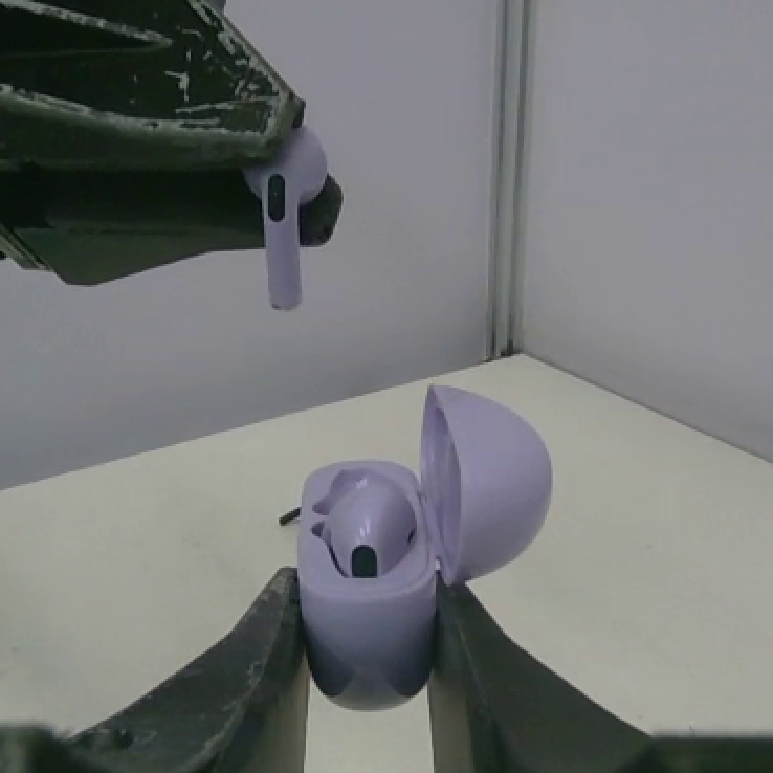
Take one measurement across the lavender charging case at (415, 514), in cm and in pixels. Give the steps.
Physical size ≈ 4.7 cm
Endpoints: (308, 658), (498, 405)
Size in pixels = √((498 − 308)² + (658 − 405)²) = 316 px
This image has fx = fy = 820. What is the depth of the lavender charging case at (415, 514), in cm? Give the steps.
Distance from the camera = focal length × physical size / size in pixels = 820 × 4.7 / 316 = 12.2 cm
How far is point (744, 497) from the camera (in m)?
0.625
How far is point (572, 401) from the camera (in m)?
0.796
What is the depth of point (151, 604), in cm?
52.4
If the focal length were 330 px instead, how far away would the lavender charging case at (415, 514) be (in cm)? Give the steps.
Distance from the camera = focal length × physical size / size in pixels = 330 × 4.7 / 316 = 4.9 cm
